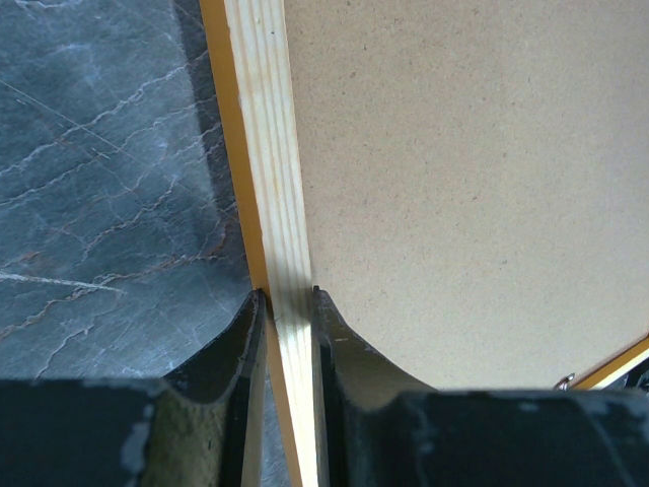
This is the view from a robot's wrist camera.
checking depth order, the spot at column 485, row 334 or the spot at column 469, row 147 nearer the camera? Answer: The spot at column 469, row 147
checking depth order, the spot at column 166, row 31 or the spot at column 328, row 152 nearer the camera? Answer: The spot at column 166, row 31
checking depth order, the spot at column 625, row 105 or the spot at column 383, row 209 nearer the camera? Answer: The spot at column 383, row 209
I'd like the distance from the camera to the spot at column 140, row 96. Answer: 4.3 in
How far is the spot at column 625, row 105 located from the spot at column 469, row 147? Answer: 4.1 in
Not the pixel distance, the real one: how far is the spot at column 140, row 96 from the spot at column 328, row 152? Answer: 2.3 in
